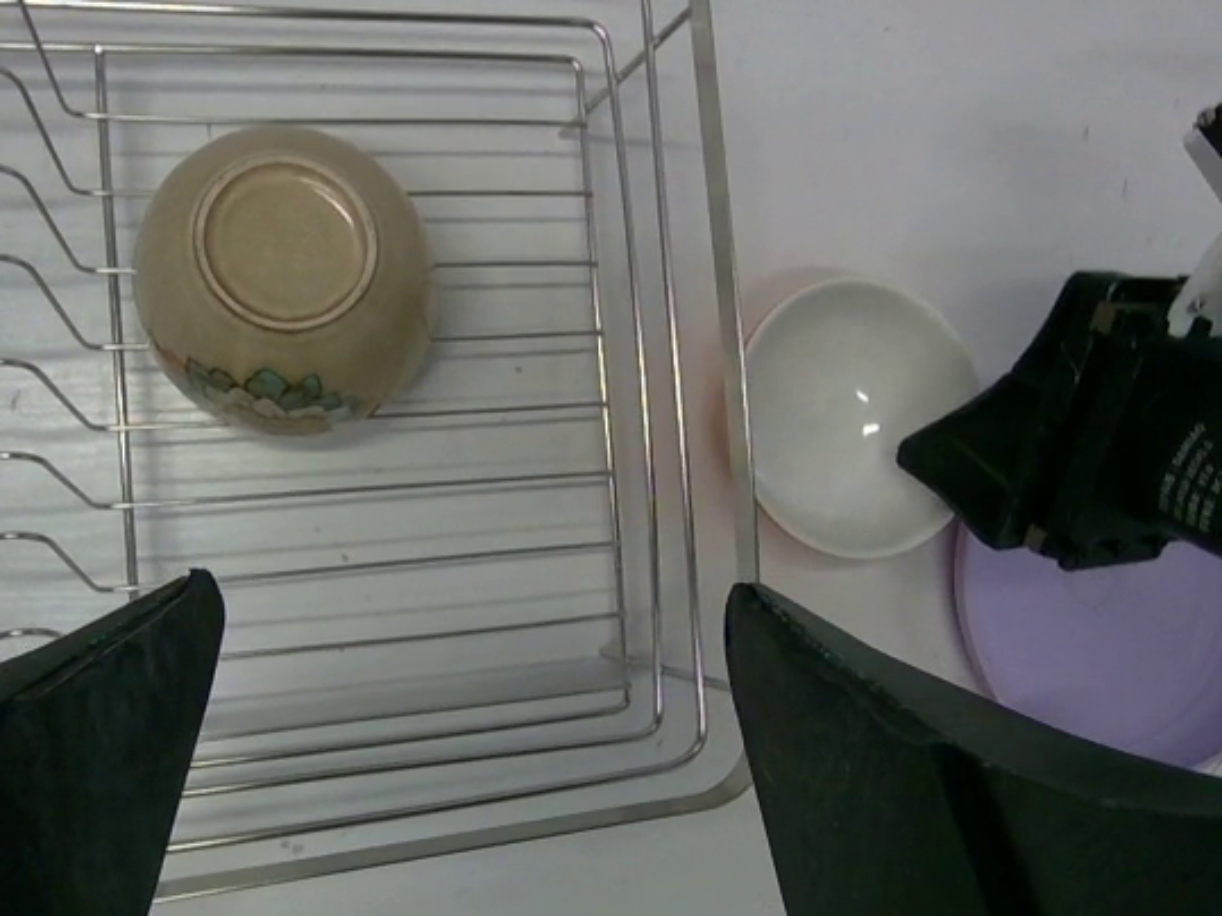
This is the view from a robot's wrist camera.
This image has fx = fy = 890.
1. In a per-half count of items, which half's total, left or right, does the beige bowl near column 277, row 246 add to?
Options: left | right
left
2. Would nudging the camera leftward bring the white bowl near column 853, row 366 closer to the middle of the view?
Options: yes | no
no
